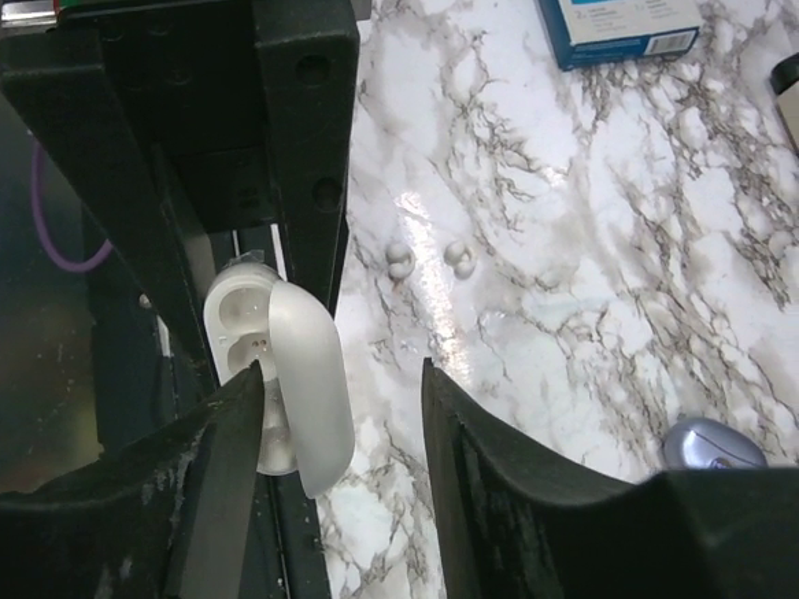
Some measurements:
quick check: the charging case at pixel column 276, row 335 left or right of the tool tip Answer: left
